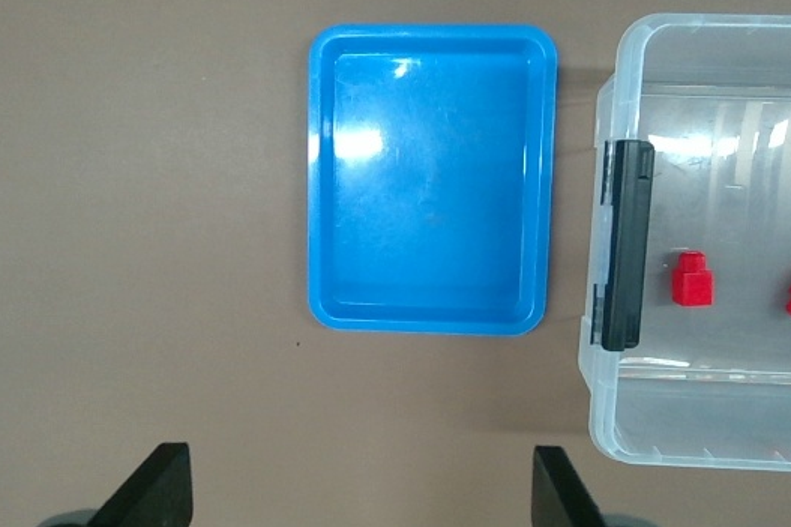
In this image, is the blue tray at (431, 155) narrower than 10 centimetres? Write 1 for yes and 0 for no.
0
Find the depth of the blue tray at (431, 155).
65.7 centimetres
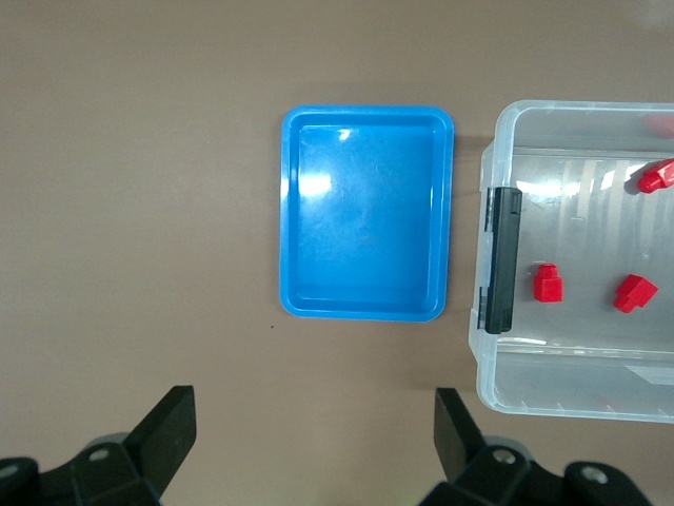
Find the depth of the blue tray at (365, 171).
65.8 centimetres
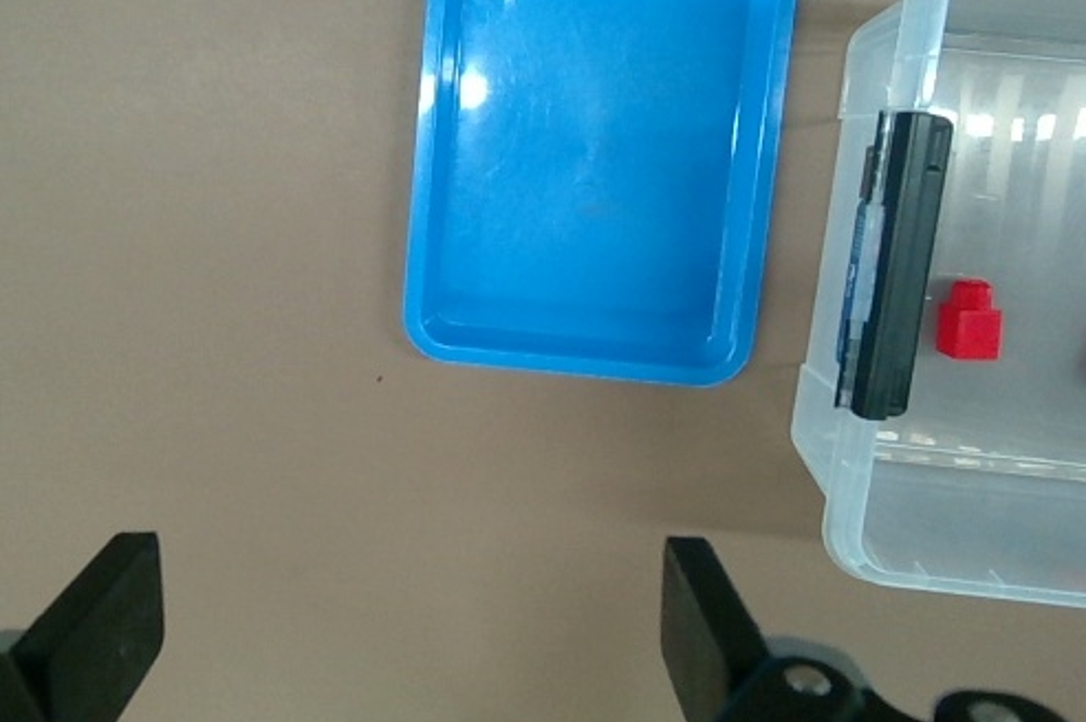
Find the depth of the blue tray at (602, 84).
65.1 centimetres
